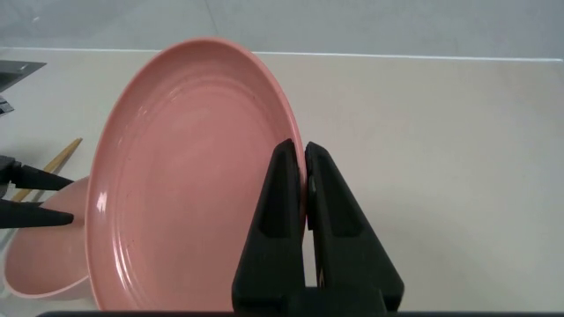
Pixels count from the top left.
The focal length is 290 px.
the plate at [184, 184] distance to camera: 6.8 in
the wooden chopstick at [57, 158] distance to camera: 19.6 in
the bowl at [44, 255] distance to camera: 12.6 in
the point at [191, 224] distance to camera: 6.5 in
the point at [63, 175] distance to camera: 18.8 in
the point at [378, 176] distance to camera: 13.6 in
